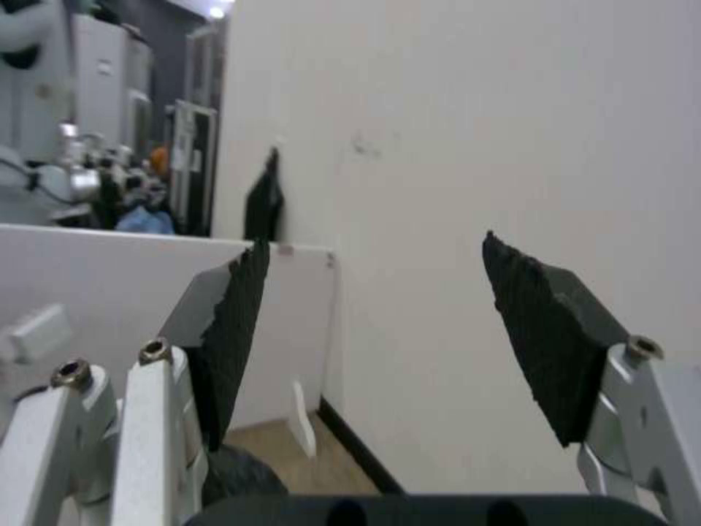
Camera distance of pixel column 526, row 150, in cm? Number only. 66.2
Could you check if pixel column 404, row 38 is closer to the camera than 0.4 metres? no
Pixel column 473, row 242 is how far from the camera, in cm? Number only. 74.9
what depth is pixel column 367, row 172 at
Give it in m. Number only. 1.021
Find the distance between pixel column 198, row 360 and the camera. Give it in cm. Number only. 8.5
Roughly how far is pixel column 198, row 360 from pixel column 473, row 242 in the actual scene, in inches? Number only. 28.7
